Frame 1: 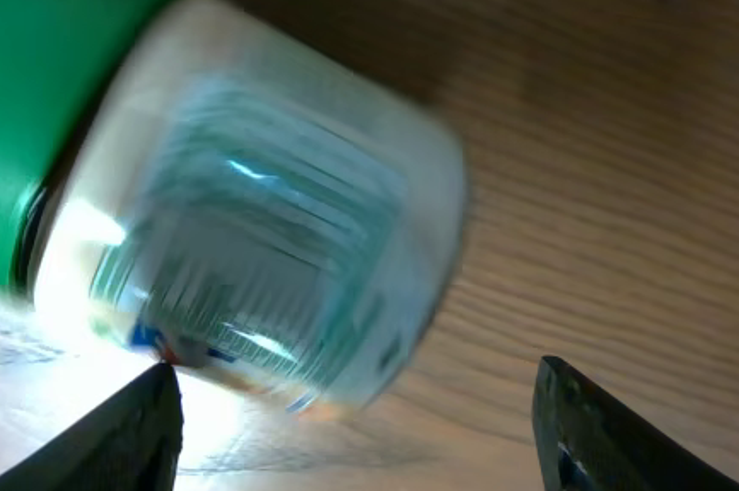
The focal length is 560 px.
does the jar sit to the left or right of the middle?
left
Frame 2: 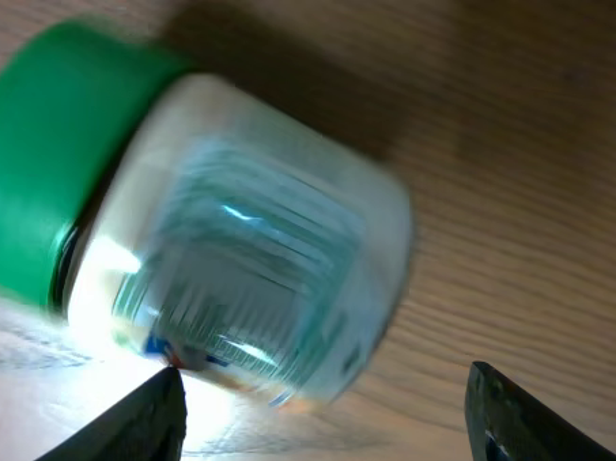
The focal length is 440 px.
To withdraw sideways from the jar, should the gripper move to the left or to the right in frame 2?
right
